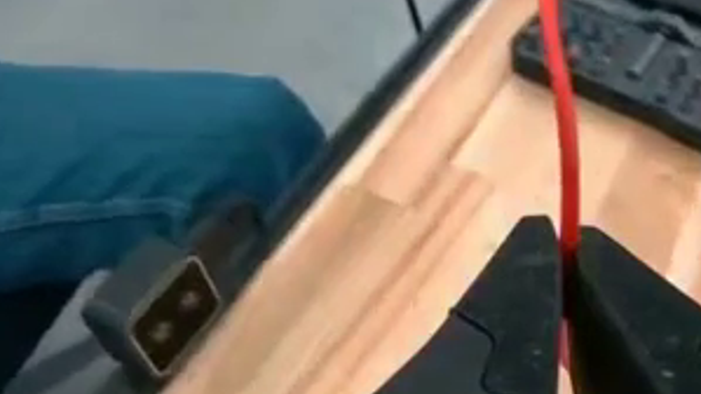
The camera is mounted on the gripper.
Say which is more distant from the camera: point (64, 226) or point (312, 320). point (64, 226)
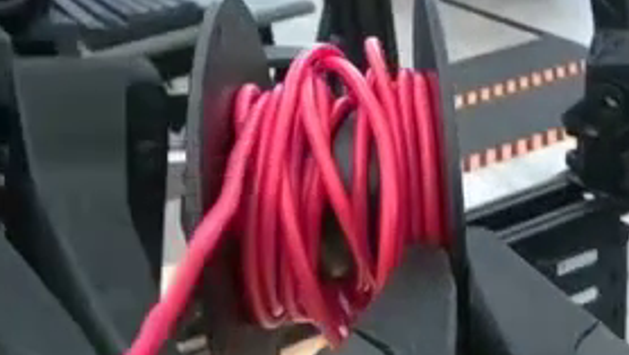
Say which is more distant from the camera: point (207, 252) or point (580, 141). point (580, 141)
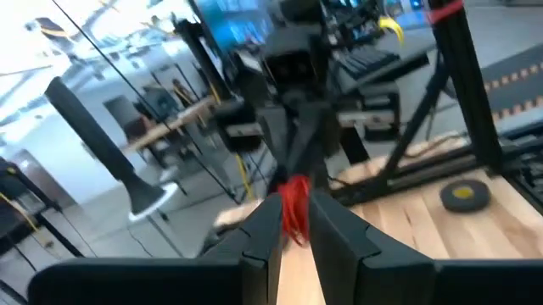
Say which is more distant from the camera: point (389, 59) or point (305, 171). point (389, 59)
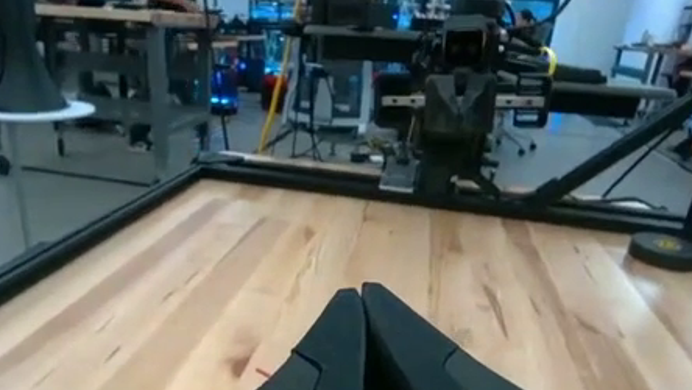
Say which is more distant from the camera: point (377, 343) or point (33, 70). point (33, 70)
